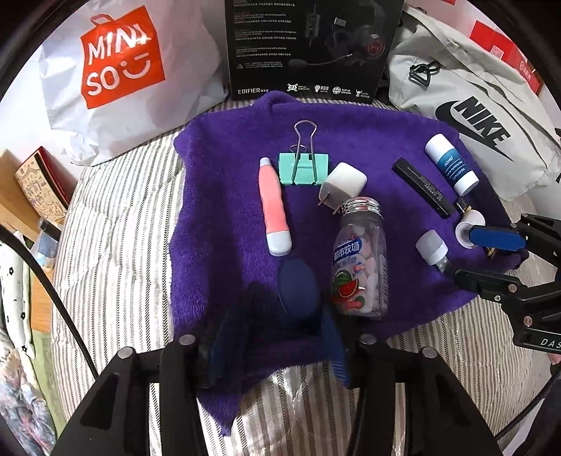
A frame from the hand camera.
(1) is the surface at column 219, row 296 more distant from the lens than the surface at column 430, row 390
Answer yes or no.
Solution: yes
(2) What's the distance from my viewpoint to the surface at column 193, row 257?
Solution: 11.7 centimeters
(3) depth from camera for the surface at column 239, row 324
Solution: 9.7 centimeters
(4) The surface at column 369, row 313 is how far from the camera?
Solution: 10.4 centimeters
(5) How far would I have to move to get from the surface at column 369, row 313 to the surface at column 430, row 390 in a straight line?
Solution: 6.1 centimeters
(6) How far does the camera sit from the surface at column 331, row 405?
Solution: 11.5 centimeters
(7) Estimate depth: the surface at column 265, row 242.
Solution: 15.7 centimeters
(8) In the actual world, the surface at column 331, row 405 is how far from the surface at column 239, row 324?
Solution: 9.4 centimeters
